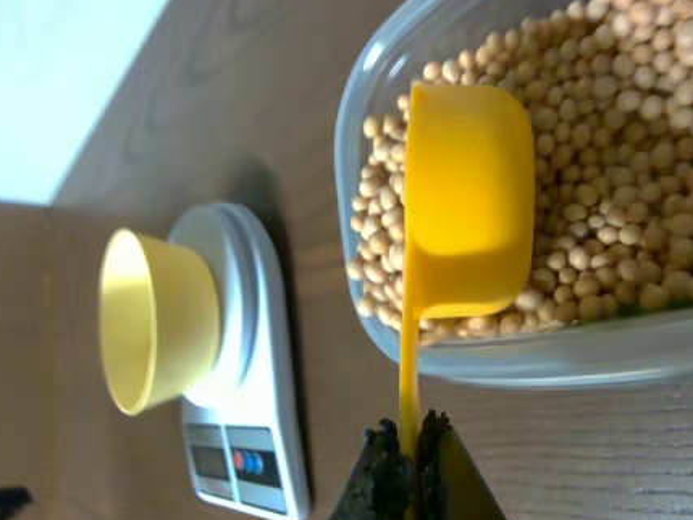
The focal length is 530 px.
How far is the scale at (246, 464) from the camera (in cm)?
36.3
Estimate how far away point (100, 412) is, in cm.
69.3
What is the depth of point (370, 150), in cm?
18.5
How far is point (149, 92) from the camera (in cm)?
56.3
